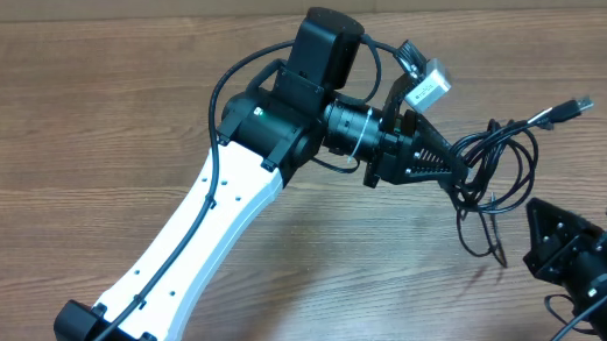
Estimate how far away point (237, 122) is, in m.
0.468
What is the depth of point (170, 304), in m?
0.415
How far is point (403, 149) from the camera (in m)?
0.512
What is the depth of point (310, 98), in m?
0.502
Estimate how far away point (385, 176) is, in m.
0.554
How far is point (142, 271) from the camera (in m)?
0.424
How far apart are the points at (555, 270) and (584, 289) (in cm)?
3.8
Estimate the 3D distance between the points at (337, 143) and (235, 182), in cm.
13.5
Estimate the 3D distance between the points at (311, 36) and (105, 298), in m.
0.281
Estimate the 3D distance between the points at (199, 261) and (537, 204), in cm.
39.2
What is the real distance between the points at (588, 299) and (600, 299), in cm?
1.2
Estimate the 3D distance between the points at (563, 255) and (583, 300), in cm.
4.7
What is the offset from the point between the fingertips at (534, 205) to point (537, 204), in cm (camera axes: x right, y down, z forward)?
0.0, -0.2, -1.1
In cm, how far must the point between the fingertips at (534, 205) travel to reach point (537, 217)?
1.9
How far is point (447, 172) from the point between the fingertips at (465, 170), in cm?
2.0
